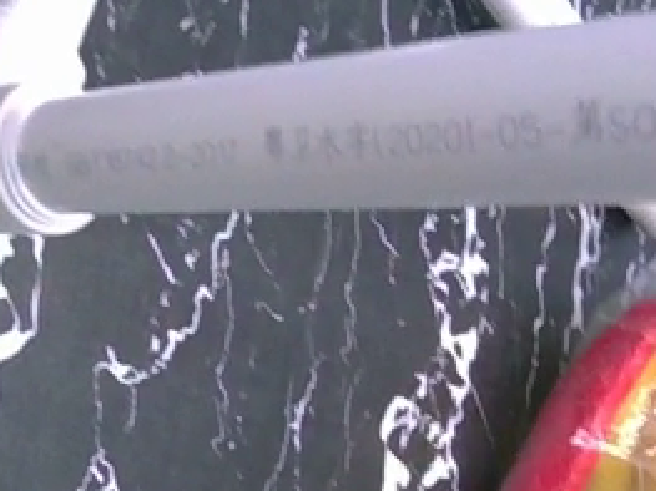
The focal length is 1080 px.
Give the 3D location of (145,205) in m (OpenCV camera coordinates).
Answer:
(-0.035, -0.008, 0.207)

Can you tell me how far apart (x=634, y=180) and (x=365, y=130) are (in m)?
0.04

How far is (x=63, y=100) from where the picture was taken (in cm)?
21.9

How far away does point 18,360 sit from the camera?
27.9cm

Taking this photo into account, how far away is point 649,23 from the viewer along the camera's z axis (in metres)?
0.15

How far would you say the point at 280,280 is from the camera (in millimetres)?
365

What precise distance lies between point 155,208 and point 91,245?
3.90 inches

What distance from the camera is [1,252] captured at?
0.905ft

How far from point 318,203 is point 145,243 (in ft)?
0.47

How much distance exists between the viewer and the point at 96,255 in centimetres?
30.2

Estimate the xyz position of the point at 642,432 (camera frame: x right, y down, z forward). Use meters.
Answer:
(0.126, 0.078, 0.464)

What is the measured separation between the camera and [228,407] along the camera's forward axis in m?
0.34

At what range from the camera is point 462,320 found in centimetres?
45.5

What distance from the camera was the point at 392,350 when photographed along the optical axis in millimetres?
417

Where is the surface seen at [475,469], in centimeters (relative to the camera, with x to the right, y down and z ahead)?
(6.0, 9.6, 46.7)

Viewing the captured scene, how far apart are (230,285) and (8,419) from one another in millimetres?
94
